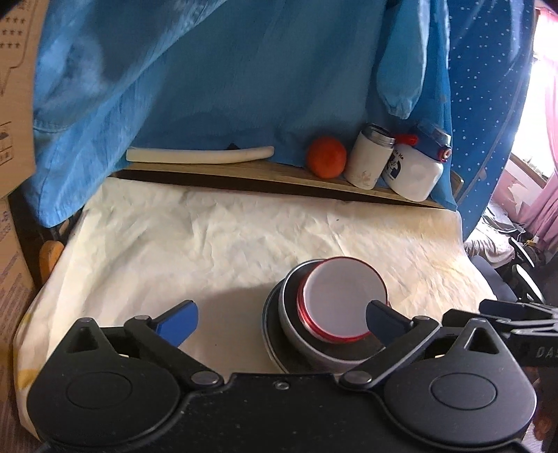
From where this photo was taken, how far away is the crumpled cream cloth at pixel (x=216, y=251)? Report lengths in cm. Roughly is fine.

34 centimeters

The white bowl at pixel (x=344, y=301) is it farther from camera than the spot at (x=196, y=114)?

no

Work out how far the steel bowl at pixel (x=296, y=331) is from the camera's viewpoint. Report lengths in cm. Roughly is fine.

22 centimeters

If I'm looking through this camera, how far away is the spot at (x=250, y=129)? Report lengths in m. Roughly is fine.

0.42 meters

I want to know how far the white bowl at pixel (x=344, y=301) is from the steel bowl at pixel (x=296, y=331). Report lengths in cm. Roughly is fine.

6 centimeters

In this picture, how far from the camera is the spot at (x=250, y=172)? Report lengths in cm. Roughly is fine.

40 centimeters

